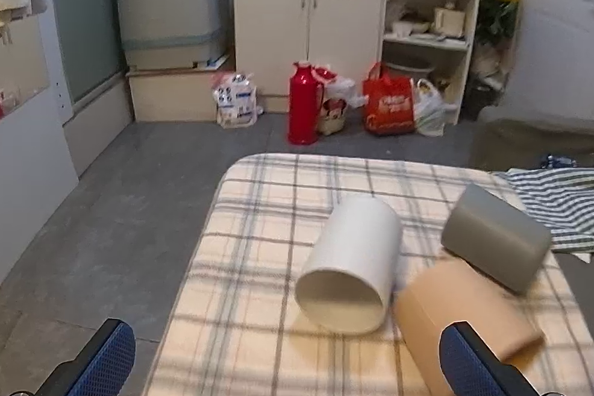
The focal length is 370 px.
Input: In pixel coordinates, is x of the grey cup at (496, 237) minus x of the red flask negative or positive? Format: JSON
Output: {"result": "positive"}
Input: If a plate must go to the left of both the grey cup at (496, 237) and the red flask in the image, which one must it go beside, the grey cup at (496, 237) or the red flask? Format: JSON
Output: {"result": "the red flask"}
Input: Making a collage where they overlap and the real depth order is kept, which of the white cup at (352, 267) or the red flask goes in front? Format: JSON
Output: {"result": "the white cup"}
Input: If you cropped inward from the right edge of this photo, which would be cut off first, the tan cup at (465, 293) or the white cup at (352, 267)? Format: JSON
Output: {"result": "the tan cup"}
